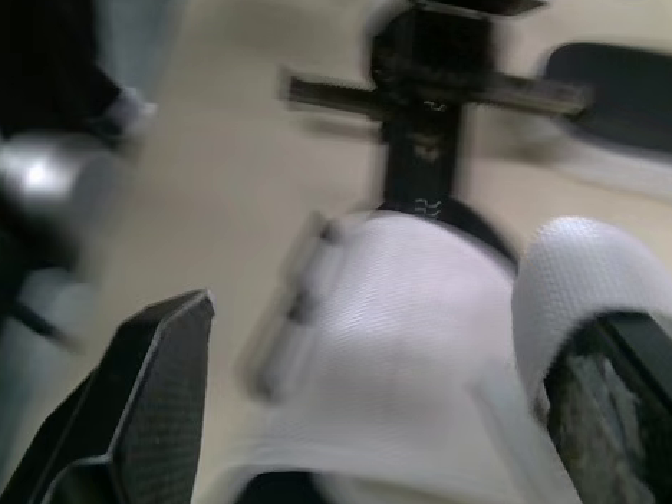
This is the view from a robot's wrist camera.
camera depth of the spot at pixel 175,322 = 8.0 cm
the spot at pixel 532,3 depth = 15.4 cm
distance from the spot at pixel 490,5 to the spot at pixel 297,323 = 10.9 cm
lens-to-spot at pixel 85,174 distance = 34.4 cm
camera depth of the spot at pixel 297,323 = 14.4 cm
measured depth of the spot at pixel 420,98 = 20.1 cm
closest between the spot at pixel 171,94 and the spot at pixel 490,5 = the spot at pixel 490,5
